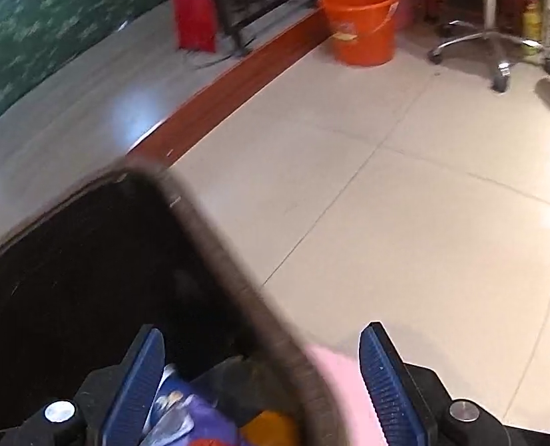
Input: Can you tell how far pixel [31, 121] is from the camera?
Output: about 1.6 m
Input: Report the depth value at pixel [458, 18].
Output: about 1.4 m
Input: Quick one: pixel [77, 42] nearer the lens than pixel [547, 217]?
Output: nope
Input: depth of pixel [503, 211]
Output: about 0.9 m
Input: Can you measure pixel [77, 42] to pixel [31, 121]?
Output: about 0.7 m
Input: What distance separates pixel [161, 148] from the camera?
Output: about 1.2 m
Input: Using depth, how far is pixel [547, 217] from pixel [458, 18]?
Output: about 1.0 m
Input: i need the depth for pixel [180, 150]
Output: about 1.3 m
